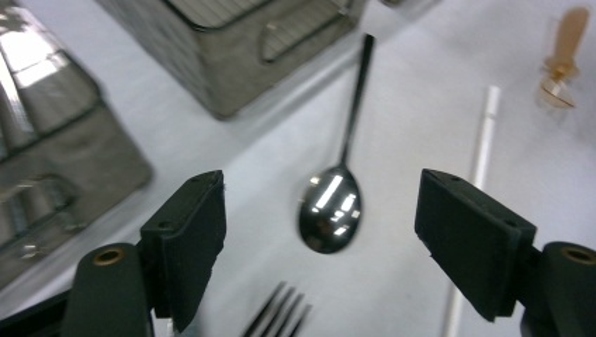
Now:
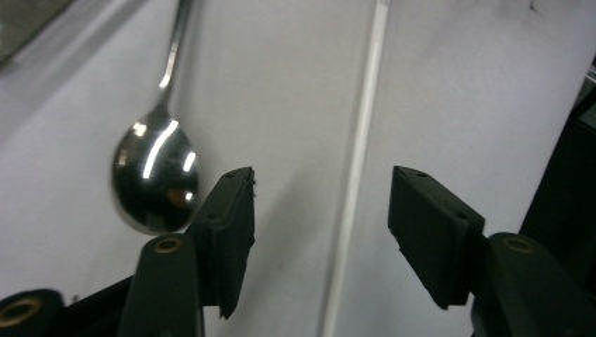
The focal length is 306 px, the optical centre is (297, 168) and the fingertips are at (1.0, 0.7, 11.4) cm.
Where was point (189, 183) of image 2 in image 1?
[344, 220]
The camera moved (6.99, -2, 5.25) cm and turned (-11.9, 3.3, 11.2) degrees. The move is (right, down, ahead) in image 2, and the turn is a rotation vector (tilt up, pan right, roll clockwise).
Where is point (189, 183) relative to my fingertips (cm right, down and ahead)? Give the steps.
Match in image 1: (344, 220)
Lens distortion: small
With the camera's turn undone = (344, 220) rotated by (11.9, -3.3, -11.2) degrees = (329, 148)
Disparity in x = 329 − 189 = 140 px
Pixels from centre = 329 − 297 = 32 px
Depth = (focal length × move right − pixels from centre × move ahead) / disparity = (306 × 6.99 − 32 × 5.25) / 140 = (2138.94 − 168) / 140 = 1970.94 / 140 = 14.1 cm
Right of the camera = (x − centre x) × depth / focal length = (189 − 297) × 14.1 / 306 = -5.0 cm
Down from the camera = (y − centre y) × depth / focal length = (183 − 168) × 14.1 / 306 = 0.7 cm
Offset = (right, down, depth) − fingertips = (-5.0, 0.7, 14.1) − (1.0, 0.7, 11.4) = (-6.0, 0.0, 2.7) cm
If I closed now, would that point be between the fingertips? no
